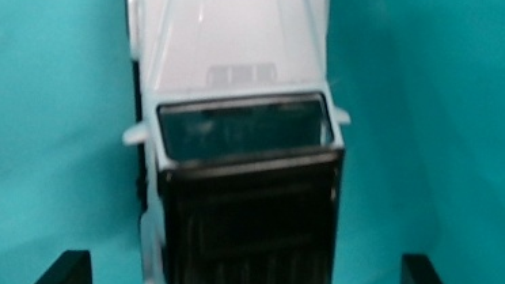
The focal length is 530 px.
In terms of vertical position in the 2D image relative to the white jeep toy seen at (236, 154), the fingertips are further down.
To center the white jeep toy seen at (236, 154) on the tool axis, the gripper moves 0.0 cm to the left and 4.8 cm up.
